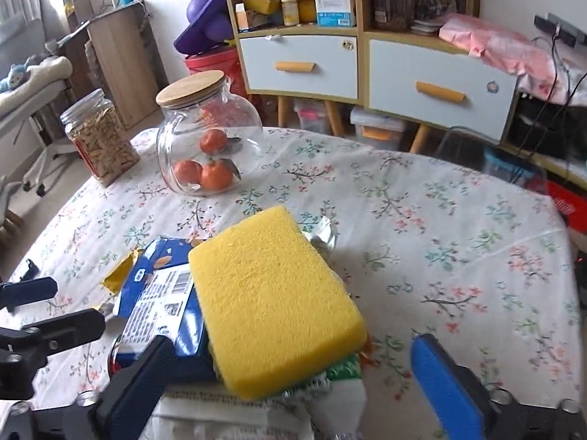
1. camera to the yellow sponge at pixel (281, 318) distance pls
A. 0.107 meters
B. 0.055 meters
A. 0.107 meters
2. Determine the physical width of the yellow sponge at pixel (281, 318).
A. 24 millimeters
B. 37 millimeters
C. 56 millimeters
C. 56 millimeters
